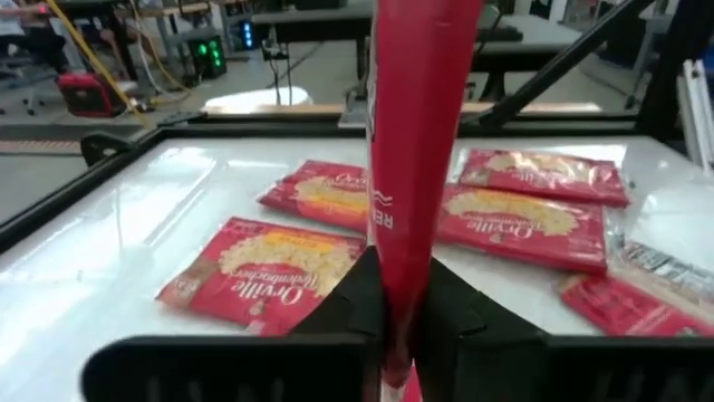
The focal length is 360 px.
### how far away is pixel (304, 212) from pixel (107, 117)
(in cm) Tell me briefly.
About 405.9 centimetres.

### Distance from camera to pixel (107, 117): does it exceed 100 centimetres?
Yes.

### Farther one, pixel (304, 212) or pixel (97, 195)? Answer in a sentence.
Pixel (97, 195) is further.

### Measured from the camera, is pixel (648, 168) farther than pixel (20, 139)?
No.

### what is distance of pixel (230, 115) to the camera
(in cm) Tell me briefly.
Depth: 61.0 centimetres.

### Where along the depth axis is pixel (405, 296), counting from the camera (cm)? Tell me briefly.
7.6 centimetres or so.

